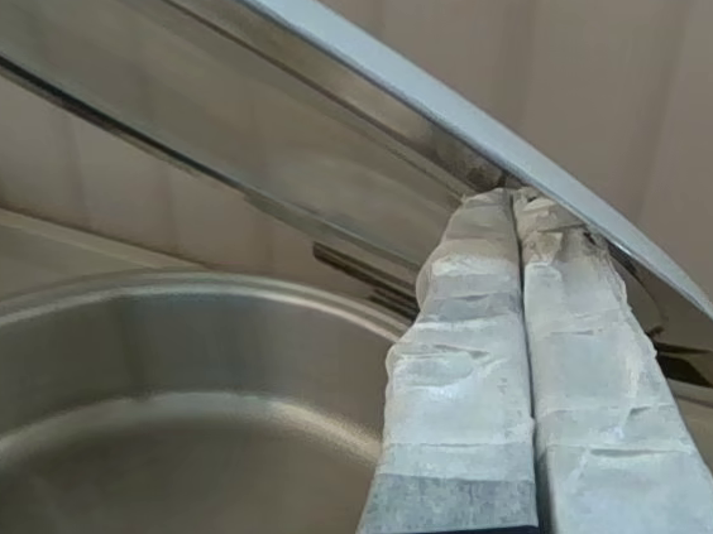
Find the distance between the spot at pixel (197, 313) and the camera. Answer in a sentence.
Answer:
Seen from the camera, the spot at pixel (197, 313) lies at a depth of 0.408 m.
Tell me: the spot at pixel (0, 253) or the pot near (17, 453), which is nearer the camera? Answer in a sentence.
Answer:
Depth-wise, of the spot at pixel (0, 253) and the pot near (17, 453), the nearer is the pot near (17, 453).
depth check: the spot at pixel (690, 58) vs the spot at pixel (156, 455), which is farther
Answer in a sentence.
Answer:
Between the spot at pixel (690, 58) and the spot at pixel (156, 455), the one lying at greater depth is the spot at pixel (156, 455).
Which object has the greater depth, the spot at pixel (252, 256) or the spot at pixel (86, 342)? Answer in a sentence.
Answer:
Comparing the spot at pixel (252, 256) with the spot at pixel (86, 342), the object at greater depth is the spot at pixel (252, 256).
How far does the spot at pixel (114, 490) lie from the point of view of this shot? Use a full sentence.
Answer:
The distance from the camera to the spot at pixel (114, 490) comes out to 0.406 m.
